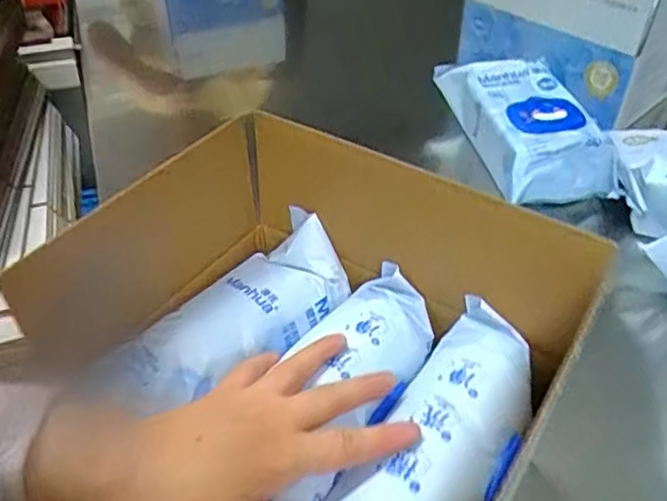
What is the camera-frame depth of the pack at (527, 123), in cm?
70.8
